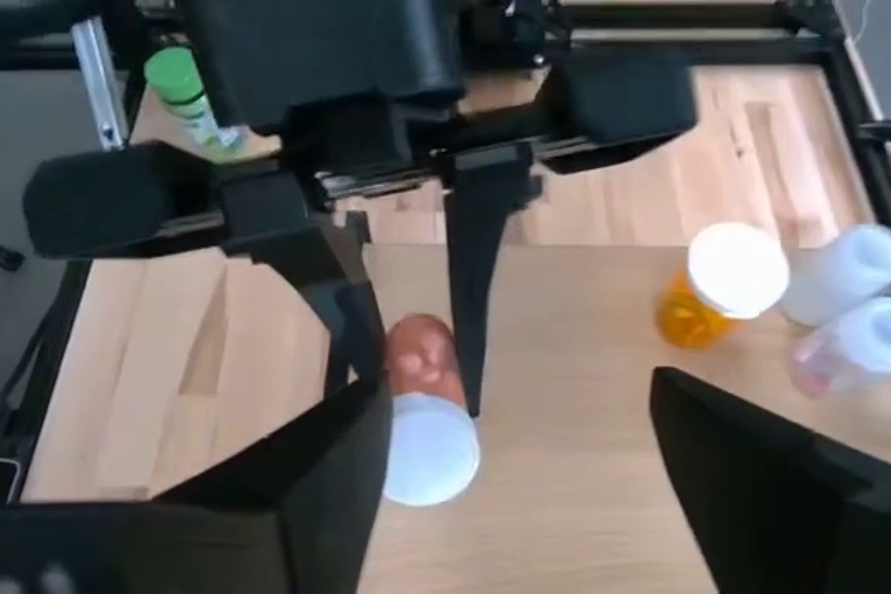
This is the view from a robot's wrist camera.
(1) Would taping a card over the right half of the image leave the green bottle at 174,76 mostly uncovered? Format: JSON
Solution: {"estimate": "yes"}
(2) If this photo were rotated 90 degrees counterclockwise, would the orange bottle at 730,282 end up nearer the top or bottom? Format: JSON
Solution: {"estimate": "top"}
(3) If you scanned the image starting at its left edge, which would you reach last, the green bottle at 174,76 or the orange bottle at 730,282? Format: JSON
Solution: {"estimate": "the orange bottle"}
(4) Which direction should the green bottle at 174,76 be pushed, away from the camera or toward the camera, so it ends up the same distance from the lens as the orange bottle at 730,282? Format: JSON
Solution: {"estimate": "toward the camera"}
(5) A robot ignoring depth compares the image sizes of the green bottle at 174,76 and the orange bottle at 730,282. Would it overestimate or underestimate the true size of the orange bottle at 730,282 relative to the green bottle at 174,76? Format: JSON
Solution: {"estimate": "overestimate"}
